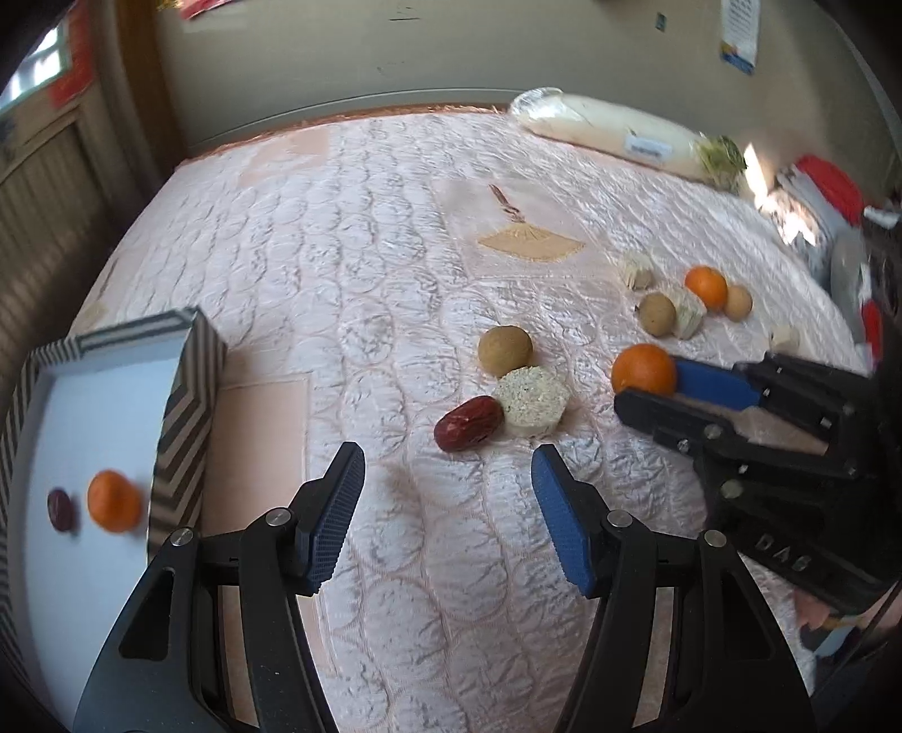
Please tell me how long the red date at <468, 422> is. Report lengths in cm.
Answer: Roughly 3.0 cm.
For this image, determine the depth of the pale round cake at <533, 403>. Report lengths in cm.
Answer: Its depth is about 13.8 cm.
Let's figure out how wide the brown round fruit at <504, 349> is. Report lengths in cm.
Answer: 2.7 cm wide.
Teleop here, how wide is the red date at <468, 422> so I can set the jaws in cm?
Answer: Maybe 1.8 cm.
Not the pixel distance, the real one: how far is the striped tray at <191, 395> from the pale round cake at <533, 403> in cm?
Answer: Close to 15.2 cm.
